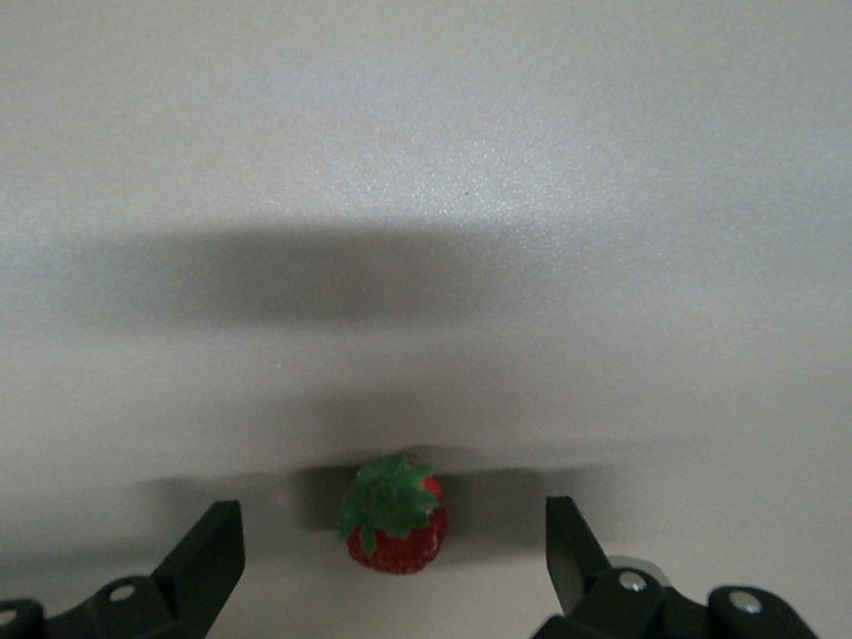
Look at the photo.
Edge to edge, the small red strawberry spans 3.1 centimetres.
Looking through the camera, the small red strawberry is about 14.3 centimetres away.
